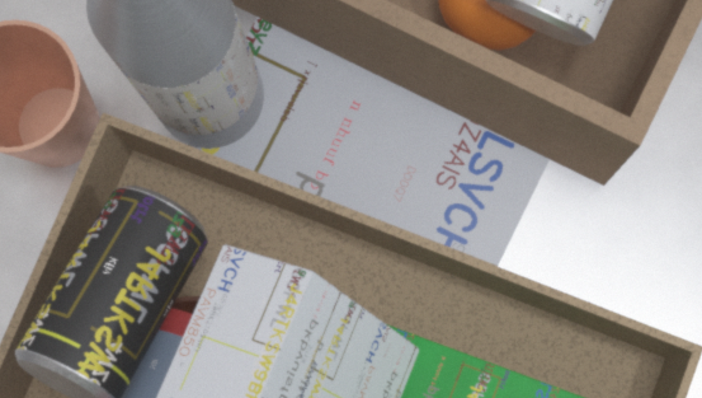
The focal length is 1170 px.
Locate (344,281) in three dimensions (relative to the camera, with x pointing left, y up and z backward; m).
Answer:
(0.004, -0.056, -0.788)

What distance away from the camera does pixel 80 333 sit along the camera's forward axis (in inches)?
25.97

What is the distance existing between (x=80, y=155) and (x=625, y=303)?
1.257 ft

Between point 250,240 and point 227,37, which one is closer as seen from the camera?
point 227,37

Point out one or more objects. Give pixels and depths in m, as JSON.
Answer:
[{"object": "bottle", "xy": [174, 33], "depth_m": 0.610}, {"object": "can", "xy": [113, 296], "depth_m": 0.671}, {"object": "cup", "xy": [20, 94], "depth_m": 0.805}]

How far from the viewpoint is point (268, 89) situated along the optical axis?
32.17 inches

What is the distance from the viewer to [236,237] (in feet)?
2.612

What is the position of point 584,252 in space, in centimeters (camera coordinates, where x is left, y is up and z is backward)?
(-15.9, -3.6, -78.9)

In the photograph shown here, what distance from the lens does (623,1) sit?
81.7 cm

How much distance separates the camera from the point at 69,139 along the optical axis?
0.745 meters

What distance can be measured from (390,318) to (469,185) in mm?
107

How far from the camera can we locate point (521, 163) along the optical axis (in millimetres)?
801

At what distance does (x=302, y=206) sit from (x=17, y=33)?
8.20 inches

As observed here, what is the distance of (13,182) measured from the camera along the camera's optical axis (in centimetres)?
81.2

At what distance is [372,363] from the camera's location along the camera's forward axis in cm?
66.7

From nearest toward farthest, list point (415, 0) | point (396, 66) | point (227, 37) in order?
point (227, 37)
point (396, 66)
point (415, 0)

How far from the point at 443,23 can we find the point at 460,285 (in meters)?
0.184
